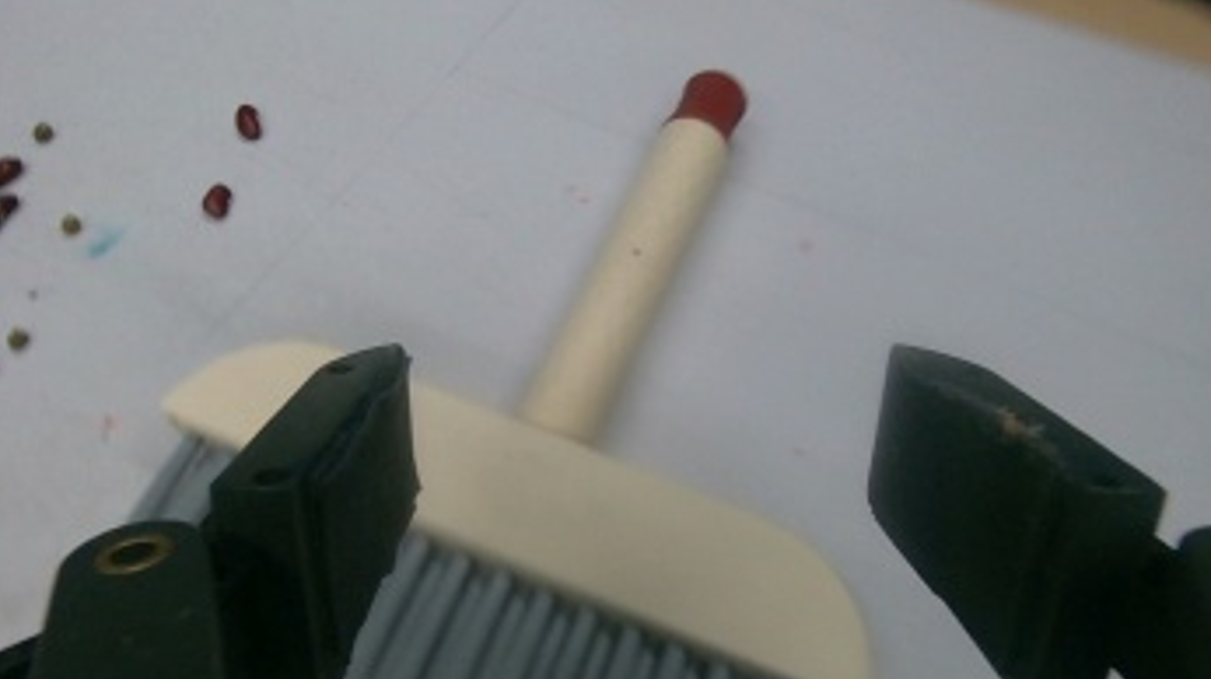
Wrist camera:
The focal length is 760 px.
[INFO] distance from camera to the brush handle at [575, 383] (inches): 8
